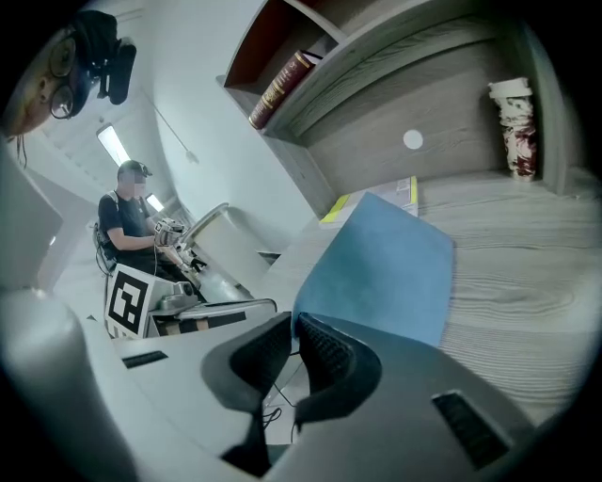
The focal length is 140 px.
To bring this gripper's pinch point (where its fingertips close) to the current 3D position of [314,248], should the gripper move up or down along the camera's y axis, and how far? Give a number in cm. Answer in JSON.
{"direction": "up", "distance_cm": 3.9}

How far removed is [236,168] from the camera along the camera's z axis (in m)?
0.786

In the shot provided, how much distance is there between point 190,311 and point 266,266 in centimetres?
110.2

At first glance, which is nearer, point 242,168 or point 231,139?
point 231,139

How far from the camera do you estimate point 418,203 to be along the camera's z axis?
247 millimetres

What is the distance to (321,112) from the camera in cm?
30.9

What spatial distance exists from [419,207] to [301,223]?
25.87 inches

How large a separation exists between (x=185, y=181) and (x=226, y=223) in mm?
1391

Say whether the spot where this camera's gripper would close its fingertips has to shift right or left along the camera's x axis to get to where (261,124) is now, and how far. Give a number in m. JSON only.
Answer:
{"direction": "left", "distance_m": 0.090}

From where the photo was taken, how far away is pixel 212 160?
0.863 m

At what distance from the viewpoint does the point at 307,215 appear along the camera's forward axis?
0.761 metres

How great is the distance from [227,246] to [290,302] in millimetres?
824

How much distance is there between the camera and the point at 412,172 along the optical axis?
30.4 centimetres

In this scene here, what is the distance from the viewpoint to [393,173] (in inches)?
13.40

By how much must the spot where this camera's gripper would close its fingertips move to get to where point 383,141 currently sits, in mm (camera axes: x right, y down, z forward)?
(229, -320, 190)

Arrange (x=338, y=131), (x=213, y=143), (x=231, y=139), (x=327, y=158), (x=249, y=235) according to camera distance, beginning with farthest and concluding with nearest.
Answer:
1. (x=249, y=235)
2. (x=213, y=143)
3. (x=231, y=139)
4. (x=327, y=158)
5. (x=338, y=131)

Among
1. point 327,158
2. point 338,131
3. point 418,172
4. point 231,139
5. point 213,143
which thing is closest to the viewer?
point 418,172

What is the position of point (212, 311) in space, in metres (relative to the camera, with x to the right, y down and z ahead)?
(-0.086, 0.067, 0.119)

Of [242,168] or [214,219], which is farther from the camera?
[214,219]

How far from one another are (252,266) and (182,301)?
971 mm

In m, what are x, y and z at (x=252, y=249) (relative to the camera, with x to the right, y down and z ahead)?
(-0.376, 0.050, 1.115)

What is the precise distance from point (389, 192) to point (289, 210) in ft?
1.903

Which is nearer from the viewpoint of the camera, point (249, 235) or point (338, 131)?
point (338, 131)

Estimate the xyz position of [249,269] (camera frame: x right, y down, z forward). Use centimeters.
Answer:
(-38.2, 20.8, 105.8)

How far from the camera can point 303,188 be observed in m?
0.428

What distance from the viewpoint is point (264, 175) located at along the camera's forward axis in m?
0.707

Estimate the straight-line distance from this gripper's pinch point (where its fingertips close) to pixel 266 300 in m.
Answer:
0.059
